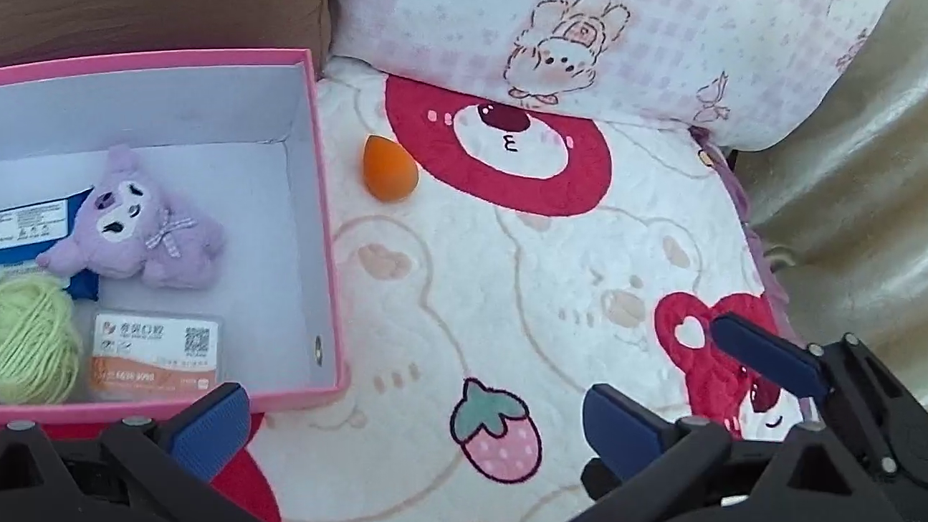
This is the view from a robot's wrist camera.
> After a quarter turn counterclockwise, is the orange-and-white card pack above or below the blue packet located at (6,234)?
above
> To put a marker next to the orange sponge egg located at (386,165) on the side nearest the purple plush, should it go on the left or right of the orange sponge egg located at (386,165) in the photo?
left
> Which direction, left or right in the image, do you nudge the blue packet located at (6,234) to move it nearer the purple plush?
right
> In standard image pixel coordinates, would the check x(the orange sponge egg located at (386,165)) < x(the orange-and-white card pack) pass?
no
